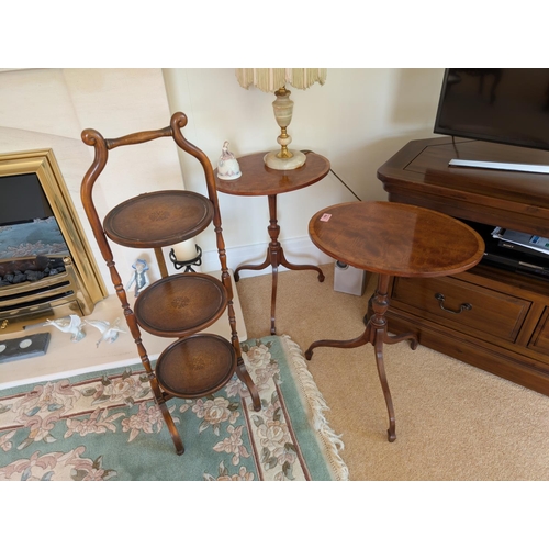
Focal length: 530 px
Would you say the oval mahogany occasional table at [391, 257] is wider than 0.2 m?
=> yep
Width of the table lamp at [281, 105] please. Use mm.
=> 298
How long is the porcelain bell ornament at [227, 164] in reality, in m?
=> 0.114
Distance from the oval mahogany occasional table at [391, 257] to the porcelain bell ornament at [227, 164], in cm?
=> 63.1
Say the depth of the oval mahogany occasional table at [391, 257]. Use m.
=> 1.357
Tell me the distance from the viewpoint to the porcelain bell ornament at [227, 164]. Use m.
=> 1.681
